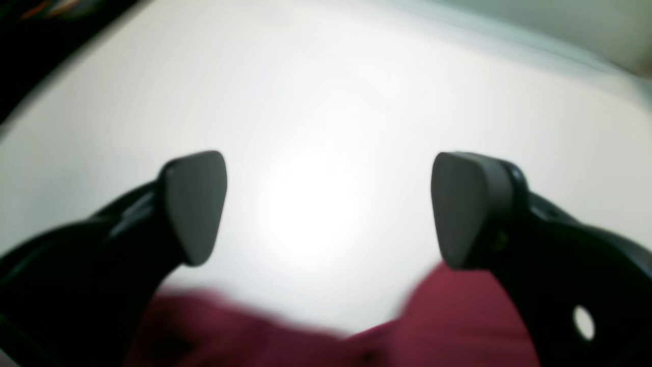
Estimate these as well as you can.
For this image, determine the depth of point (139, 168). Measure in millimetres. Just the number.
260

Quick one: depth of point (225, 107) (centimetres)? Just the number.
32

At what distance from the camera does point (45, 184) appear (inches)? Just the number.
9

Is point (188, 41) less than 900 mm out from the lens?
yes

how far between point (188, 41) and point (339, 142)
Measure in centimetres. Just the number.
26

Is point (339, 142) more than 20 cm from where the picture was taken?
yes

